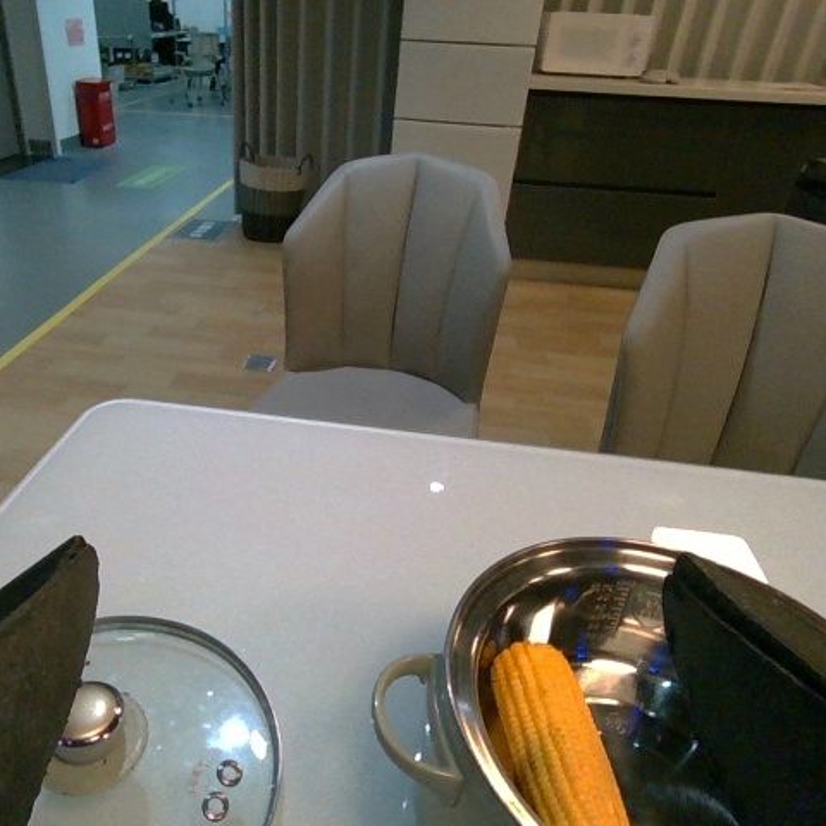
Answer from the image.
Operator: Compute the displacement from the fingertips to the pot at column 575, row 594 in the end-effector frame. Measure in cm.
Robot: 15.4 to the right, 23.8 down and 23.9 forward
Operator: lateral offset of the corn from the gripper fingers? Measure in cm.
Robot: 11.1 to the right
Operator: Vertical offset of the corn w.r.t. gripper axis, gripper frame. Measure in cm.
Robot: 24.0 down
Operator: Give the along-axis distance from the fingertip plane to the corn. Measure in cm.
Robot: 12.1
